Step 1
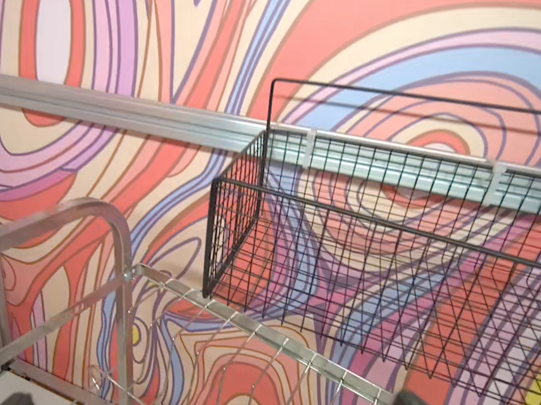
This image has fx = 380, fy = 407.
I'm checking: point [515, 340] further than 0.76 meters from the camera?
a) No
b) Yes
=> a) No
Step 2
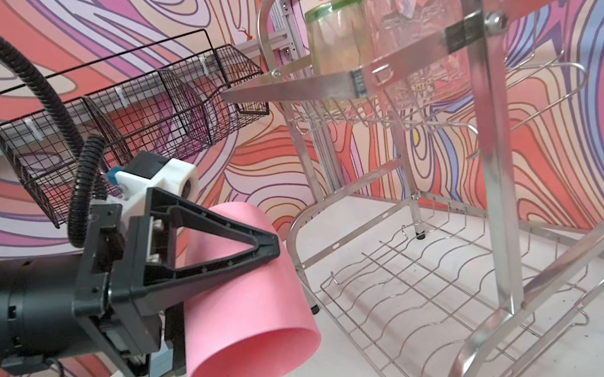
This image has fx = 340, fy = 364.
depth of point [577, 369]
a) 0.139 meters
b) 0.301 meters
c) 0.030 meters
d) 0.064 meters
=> b) 0.301 meters
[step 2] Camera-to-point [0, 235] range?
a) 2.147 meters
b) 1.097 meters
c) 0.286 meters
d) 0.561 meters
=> d) 0.561 meters
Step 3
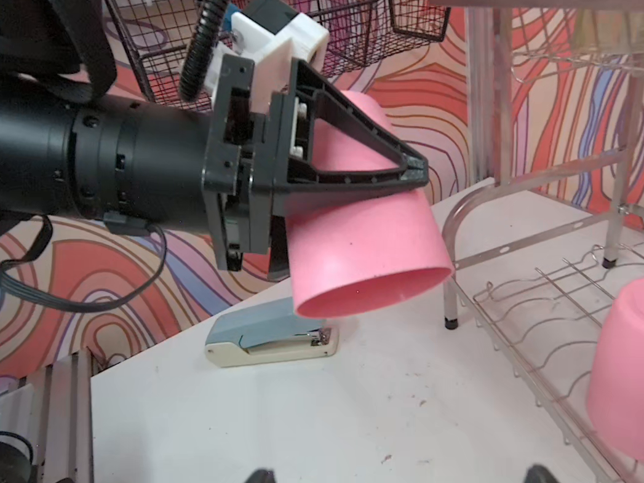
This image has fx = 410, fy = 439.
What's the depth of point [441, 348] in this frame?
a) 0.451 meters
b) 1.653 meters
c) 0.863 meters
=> a) 0.451 meters
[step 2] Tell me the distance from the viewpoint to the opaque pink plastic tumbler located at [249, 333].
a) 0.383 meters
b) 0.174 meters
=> b) 0.174 meters
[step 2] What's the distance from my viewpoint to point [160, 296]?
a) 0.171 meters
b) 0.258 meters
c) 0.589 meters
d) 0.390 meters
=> a) 0.171 meters
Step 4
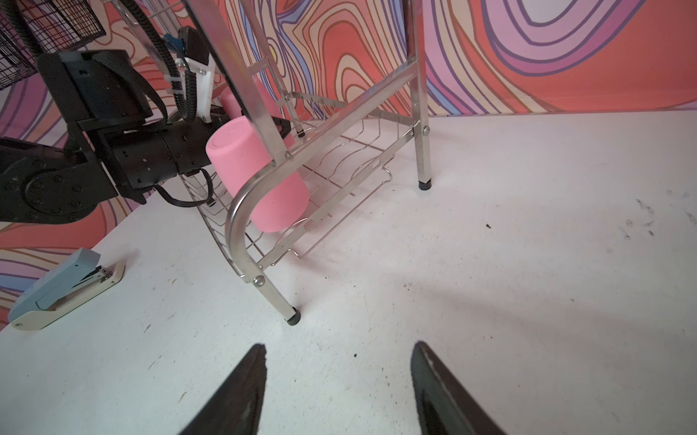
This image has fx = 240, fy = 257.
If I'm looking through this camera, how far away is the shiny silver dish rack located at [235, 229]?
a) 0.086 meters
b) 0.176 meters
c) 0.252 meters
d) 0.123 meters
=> b) 0.176 meters
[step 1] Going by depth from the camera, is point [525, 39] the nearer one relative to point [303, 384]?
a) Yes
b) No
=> a) Yes
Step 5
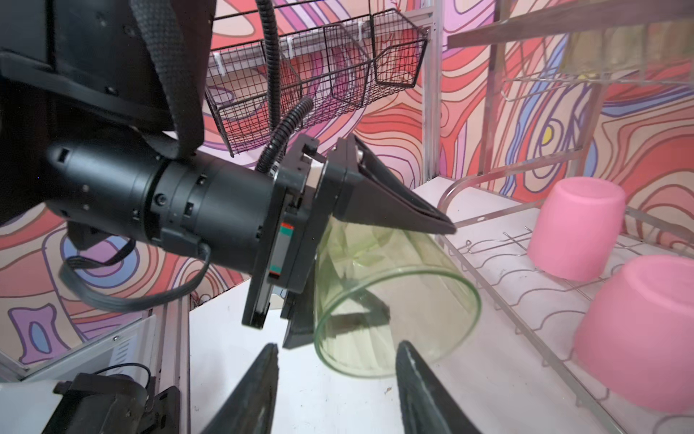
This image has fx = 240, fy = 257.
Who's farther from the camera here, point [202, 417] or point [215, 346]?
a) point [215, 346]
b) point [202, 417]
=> a) point [215, 346]
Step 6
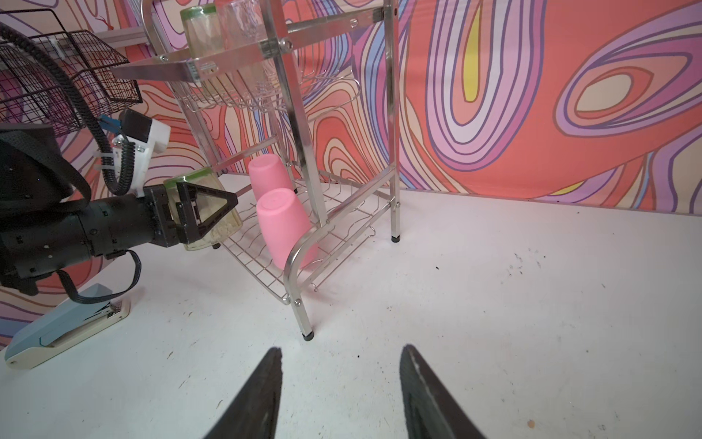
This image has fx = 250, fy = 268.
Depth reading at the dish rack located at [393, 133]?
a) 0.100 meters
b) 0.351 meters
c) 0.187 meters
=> b) 0.351 meters
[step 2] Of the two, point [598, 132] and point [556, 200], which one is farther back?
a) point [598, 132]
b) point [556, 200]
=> b) point [556, 200]
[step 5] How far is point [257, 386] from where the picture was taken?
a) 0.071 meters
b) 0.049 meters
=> a) 0.071 meters
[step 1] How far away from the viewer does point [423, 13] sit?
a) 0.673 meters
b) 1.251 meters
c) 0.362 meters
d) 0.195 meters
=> c) 0.362 meters
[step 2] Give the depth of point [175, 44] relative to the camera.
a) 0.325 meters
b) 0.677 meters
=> b) 0.677 meters
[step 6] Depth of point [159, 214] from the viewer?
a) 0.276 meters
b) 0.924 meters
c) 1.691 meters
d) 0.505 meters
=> a) 0.276 meters
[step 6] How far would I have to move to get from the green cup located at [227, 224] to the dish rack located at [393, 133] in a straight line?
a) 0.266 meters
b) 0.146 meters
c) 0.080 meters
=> a) 0.266 meters
